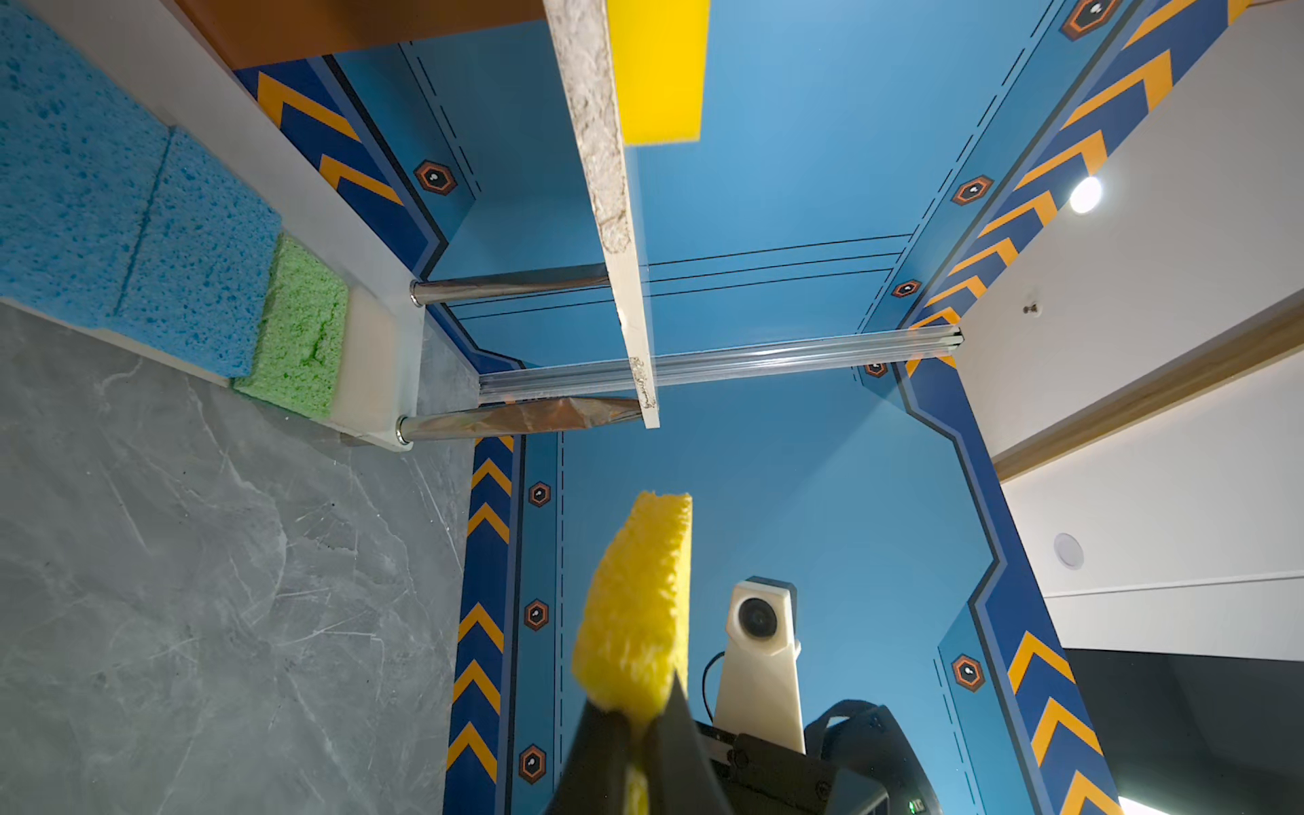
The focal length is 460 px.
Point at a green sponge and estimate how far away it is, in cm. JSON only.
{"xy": [301, 329], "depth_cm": 34.7}
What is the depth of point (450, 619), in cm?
70.1
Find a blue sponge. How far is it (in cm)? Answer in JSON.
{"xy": [92, 210], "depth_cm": 22.7}
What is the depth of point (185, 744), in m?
0.320
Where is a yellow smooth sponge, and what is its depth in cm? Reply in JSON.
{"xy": [631, 640], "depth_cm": 8.5}
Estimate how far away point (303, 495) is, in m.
0.440
